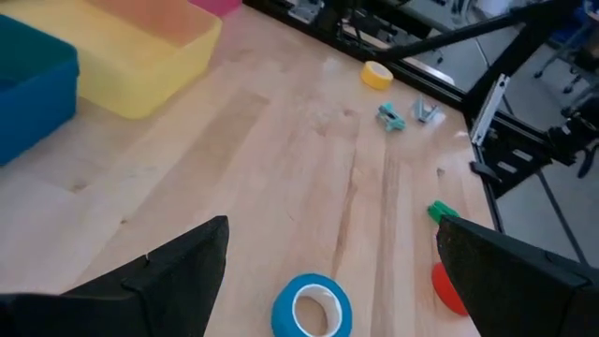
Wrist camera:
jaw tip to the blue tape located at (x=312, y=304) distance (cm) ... 18
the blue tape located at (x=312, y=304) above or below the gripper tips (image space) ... below
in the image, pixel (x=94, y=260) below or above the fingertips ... below
